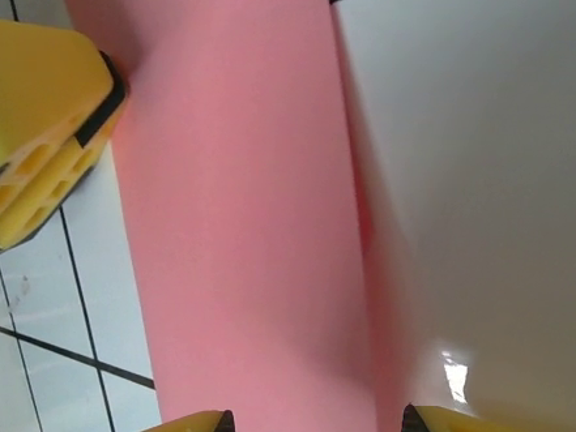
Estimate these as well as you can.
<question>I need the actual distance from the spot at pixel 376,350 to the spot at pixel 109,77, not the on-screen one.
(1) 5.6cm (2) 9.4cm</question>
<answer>(2)</answer>
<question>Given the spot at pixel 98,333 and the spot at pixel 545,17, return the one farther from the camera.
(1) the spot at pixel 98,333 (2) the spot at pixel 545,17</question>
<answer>(1)</answer>
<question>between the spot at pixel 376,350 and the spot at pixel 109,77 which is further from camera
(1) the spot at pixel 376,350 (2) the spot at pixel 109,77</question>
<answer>(2)</answer>
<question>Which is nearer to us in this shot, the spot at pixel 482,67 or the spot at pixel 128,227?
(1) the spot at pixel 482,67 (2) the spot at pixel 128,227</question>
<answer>(1)</answer>
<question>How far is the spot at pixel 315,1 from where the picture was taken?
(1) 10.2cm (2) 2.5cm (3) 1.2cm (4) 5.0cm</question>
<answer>(1)</answer>
